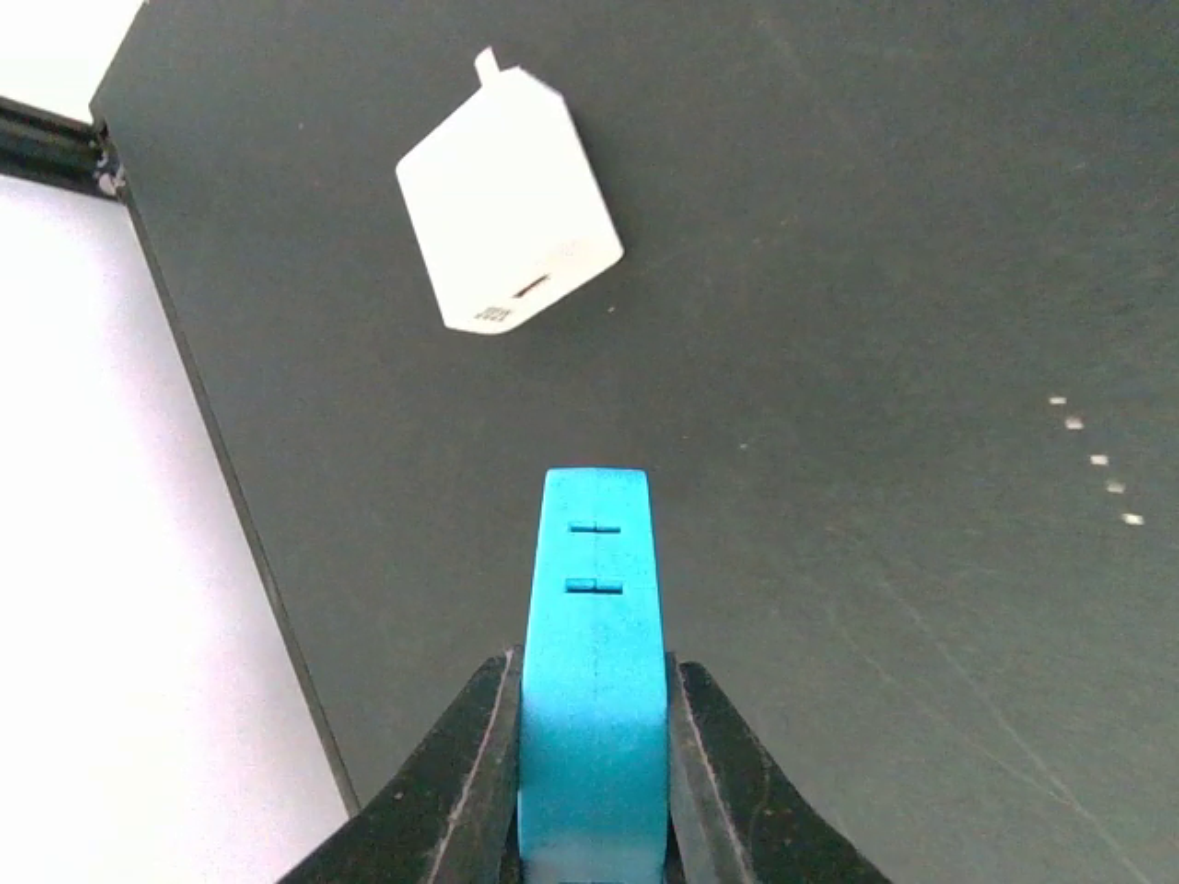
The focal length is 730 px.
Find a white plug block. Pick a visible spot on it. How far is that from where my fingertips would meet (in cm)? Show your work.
Where the fingertips would meet: pixel (595, 697), depth ≈ 9.6 cm
White plug block: pixel (513, 229), depth ≈ 18.6 cm
Ahead = object depth − fingertip depth = 18.6 − 9.6 = 9.0 cm
Right of the fingertips ≈ -2.1 cm
Down from the fingertips ≈ -8.9 cm
Distance = √(ahead² + right² + down²) = √(9.0² + (-2.1)² + (-8.9)²) = 12.8 cm
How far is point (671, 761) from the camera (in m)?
0.079
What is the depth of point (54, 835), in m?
0.259
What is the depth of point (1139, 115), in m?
0.138
